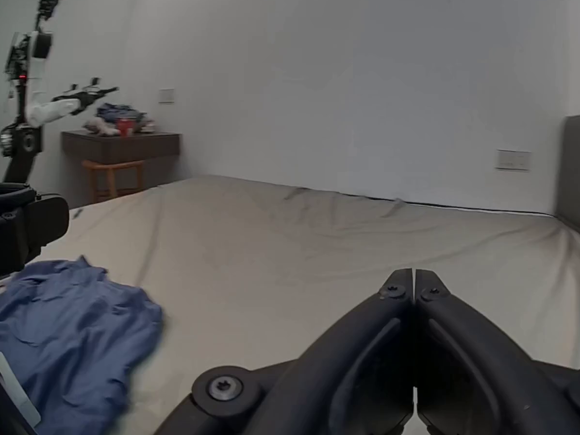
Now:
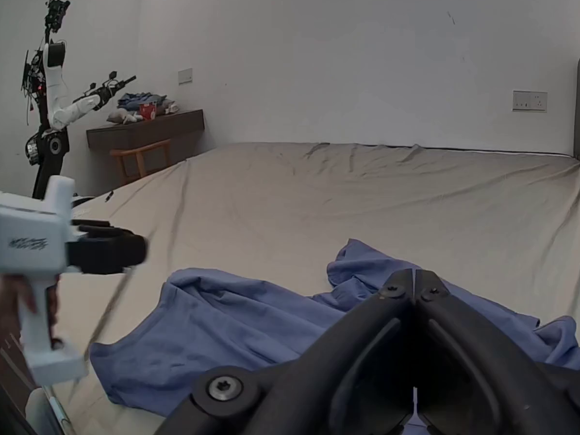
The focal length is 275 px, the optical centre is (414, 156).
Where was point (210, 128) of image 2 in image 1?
[186, 155]
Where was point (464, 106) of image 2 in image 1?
[448, 163]
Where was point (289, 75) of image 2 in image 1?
[273, 113]
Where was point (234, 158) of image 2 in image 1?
[209, 192]
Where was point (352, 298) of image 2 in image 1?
hidden
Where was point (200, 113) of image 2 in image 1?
[177, 137]
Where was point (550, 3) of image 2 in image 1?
[540, 65]
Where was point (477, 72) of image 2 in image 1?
[464, 129]
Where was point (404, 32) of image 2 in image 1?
[394, 83]
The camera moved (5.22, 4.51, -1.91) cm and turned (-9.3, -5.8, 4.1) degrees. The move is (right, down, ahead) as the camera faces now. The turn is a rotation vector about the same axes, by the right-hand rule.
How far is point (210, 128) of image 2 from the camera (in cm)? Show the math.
Match in image 1: (186, 155)
Lens distortion: too large to triangulate
Depth by eye ≈ 151.6 cm
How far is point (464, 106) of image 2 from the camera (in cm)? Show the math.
Match in image 1: (448, 163)
Lens distortion: small
With the camera's turn undone = (448, 163) rotated by (9.3, 5.8, -4.1) degrees = (476, 114)
Disparity in x = 476 - 464 = 12 px
Pixels from centre = 476 - 414 = 62 px
Depth = (focal length * move right - pixels from centre * move ahead) / disparity = (275 * 5.22 - 62 * (-1.91)) / 12 = (1435.5 - (-118.42)) / 12 = 1553.92 / 12 = 129.5 cm
